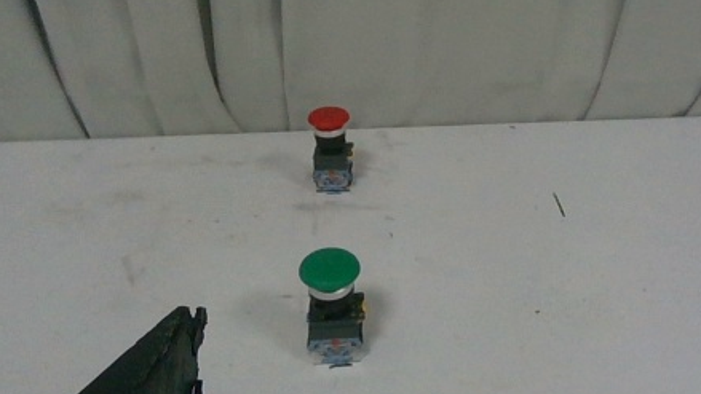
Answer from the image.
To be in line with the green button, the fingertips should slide 4.2 cm to the left.
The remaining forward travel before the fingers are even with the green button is 24.1 cm.
